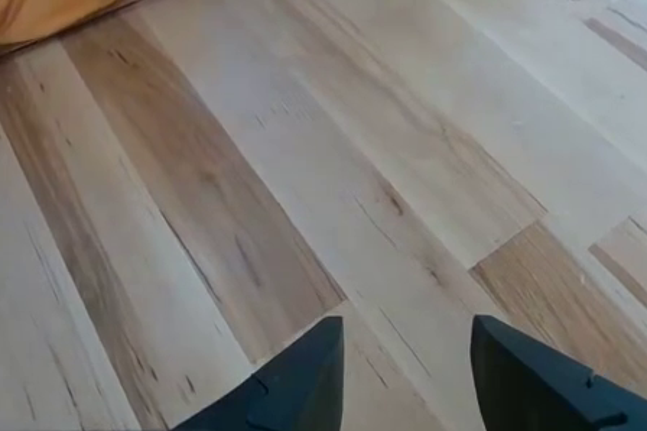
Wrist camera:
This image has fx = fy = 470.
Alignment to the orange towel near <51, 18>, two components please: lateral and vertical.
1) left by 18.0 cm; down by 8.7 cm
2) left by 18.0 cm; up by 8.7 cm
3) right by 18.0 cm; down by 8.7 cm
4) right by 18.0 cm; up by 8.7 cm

2) left by 18.0 cm; up by 8.7 cm

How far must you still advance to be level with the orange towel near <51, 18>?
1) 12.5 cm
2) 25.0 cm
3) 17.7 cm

3) 17.7 cm

